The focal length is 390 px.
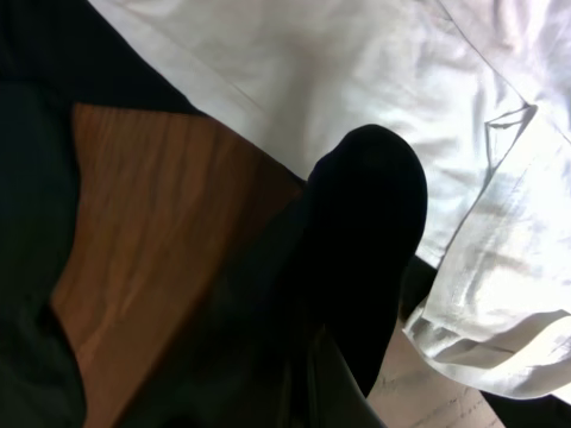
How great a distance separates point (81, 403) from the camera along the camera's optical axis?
0.353 meters

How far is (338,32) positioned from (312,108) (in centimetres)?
5.0

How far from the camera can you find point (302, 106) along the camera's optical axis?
0.825 ft

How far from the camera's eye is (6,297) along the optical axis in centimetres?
35.7

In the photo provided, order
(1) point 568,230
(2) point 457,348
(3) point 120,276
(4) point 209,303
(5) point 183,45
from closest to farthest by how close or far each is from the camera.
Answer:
(1) point 568,230, (2) point 457,348, (5) point 183,45, (4) point 209,303, (3) point 120,276

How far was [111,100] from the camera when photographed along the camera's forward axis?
310 millimetres

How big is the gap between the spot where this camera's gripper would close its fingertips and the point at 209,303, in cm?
21.9

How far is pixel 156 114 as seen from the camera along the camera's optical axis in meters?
0.303

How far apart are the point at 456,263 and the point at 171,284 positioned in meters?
0.214

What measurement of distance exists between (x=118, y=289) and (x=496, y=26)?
1.092ft

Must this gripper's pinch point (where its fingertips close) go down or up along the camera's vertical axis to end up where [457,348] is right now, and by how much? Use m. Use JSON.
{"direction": "down", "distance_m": 0.048}

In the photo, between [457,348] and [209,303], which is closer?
[457,348]

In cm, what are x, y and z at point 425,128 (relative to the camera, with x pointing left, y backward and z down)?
(-8.5, -23.1, -5.2)

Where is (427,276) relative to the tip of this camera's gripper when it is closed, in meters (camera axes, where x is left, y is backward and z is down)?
(-0.088, -0.149, 0.006)

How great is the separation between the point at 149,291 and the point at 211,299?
5.8cm

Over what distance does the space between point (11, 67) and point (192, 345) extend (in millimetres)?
277

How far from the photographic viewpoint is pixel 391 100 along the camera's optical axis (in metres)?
0.235

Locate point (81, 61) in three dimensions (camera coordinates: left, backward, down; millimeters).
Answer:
(162, -311, -122)

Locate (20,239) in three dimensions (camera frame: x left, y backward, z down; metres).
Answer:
(0.234, -0.348, 0.023)

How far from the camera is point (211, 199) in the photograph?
29.7 cm

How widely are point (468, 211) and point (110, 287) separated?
285mm

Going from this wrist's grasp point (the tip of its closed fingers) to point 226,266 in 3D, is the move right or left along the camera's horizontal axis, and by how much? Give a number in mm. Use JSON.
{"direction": "left", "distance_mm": 47}

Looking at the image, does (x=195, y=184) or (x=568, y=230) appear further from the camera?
(x=195, y=184)

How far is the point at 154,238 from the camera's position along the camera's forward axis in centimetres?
31.4

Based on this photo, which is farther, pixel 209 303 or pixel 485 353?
pixel 209 303

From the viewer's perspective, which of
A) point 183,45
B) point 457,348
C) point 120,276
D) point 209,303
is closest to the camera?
point 457,348

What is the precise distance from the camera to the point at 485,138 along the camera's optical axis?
0.222m
